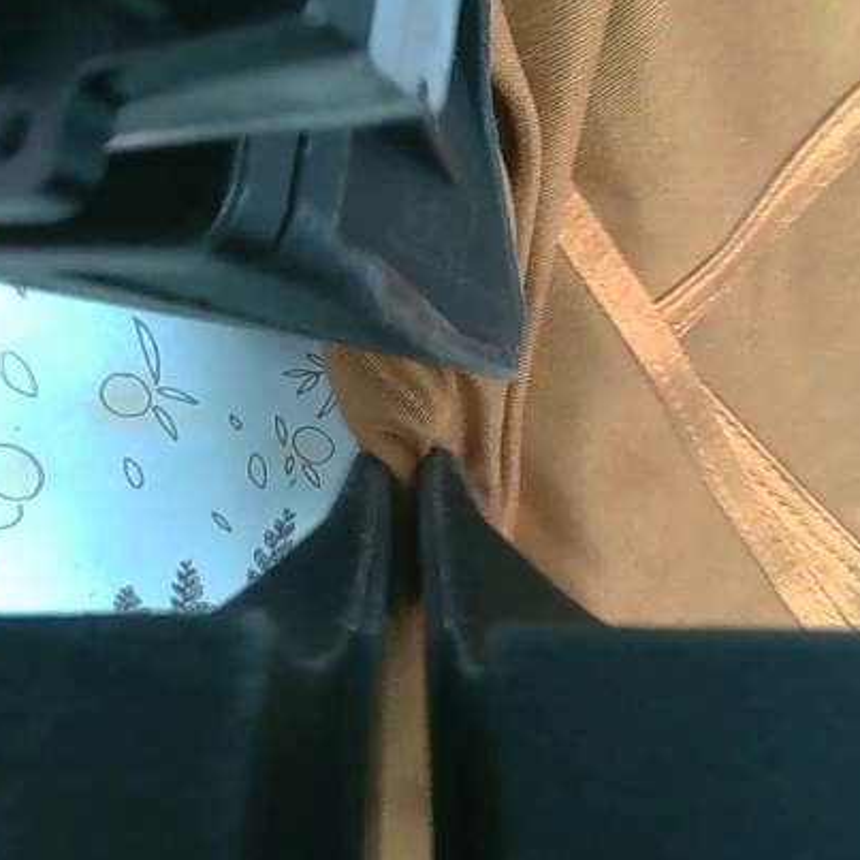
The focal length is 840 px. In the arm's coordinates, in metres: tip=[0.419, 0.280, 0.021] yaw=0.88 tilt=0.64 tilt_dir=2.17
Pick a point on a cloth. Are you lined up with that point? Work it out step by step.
Cloth: at (784, 248)
Where the gripper would land if lowered straight down: (399, 452)
Gap right in the picture ≈ 0.075 m
Gap up in the picture ≈ 0.038 m
Picture right, in the arm's axes = (cos(yaw), sin(yaw)) = (cos(0.88), sin(0.88)) = (0.637, 0.771)
Picture up, in the arm's axes = (-sin(yaw), cos(yaw)) = (-0.771, 0.637)
Move = gap right × picture right + gap up × picture up = 0.075 × (0.637, 0.771) + 0.038 × (-0.771, 0.637) = (0.018, 0.082) m
Target = tip + move = (0.419, 0.280) + (0.018, 0.082) = (0.437, 0.362) m
Distance to move = √(0.018² + 0.082²) = 0.084 m
Lined up (within 0.02 m)? 0.084 ≥ 0.02, so no
